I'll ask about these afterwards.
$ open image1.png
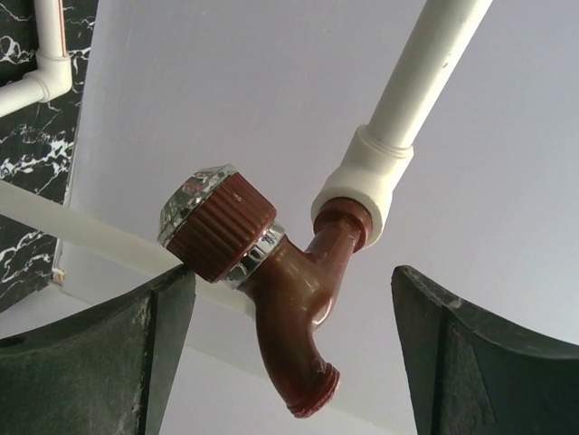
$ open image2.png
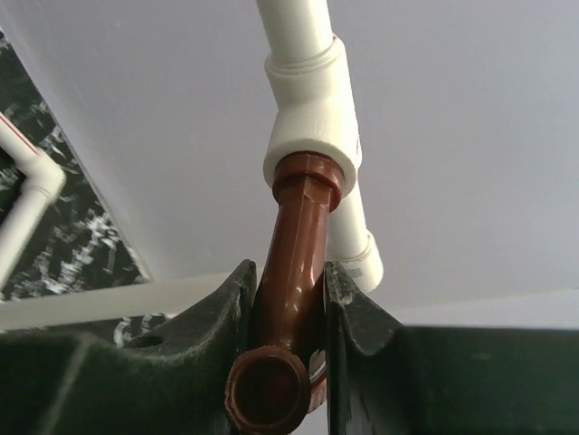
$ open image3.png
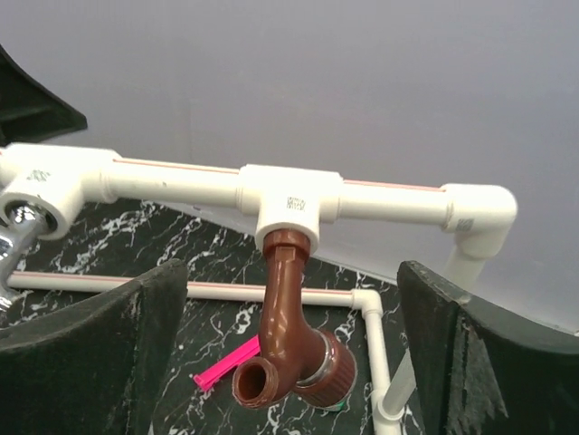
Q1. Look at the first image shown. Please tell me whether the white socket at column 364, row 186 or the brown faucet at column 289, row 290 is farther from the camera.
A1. the white socket

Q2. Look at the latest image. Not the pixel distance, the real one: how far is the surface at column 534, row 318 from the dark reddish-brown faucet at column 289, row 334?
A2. approximately 66.5 cm

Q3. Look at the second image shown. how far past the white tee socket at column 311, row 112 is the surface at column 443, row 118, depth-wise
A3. approximately 36.7 cm

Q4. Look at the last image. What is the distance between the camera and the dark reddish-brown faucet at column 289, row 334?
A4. approximately 18.1 cm

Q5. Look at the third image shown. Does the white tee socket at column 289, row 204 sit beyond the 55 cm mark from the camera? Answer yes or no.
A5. no

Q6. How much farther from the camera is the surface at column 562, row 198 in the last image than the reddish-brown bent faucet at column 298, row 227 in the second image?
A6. 39.3 cm

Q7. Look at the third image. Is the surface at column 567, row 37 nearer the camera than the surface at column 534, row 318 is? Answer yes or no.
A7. yes

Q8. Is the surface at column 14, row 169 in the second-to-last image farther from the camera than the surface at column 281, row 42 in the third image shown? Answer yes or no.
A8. no

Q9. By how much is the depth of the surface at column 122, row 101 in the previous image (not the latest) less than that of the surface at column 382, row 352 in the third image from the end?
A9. 12.0 cm

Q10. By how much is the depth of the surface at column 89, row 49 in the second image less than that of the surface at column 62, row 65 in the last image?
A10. 22.4 cm

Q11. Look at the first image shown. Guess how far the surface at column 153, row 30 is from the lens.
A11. approximately 55.0 cm

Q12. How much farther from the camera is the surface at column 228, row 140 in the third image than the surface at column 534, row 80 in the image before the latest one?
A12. 20.5 cm

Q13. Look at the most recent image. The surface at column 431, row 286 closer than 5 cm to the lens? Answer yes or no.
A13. no

